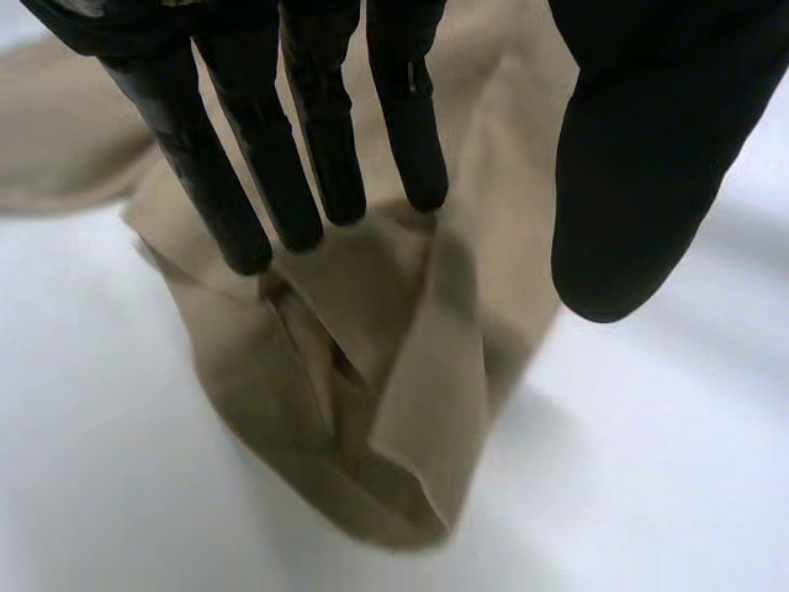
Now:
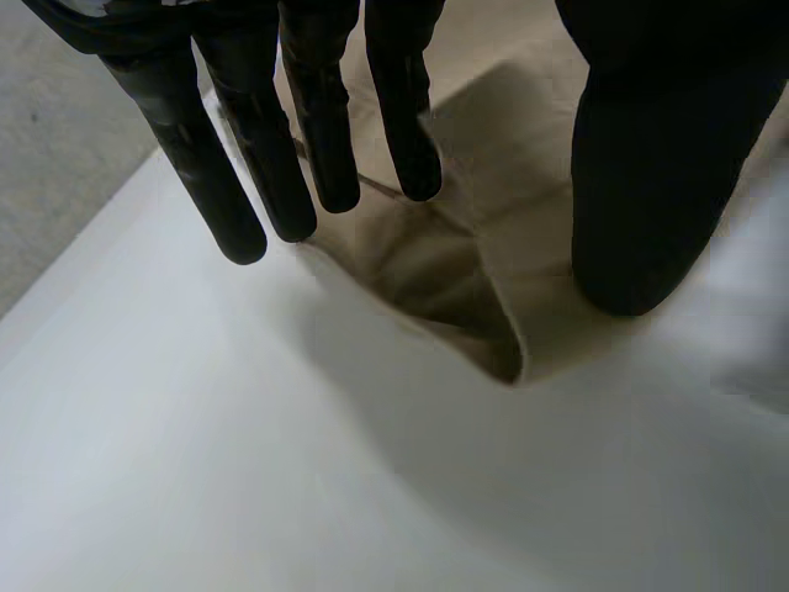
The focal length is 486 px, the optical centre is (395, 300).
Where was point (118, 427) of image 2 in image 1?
out of view
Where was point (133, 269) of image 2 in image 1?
out of view
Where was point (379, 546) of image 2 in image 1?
out of view
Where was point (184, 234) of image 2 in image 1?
out of view
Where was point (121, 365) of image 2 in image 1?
out of view
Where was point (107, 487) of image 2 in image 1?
out of view
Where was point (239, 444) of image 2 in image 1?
out of view
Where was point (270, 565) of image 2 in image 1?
out of view
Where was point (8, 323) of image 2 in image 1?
out of view
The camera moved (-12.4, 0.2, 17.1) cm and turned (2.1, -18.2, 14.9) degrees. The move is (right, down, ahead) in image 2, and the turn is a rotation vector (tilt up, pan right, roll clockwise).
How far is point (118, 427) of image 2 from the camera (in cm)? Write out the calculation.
In image 1: out of view, so can't triangulate
Estimated depth ≈ 22.7 cm
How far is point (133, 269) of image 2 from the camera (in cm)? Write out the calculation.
In image 1: out of view, so can't triangulate
Estimated depth ≈ 35.0 cm
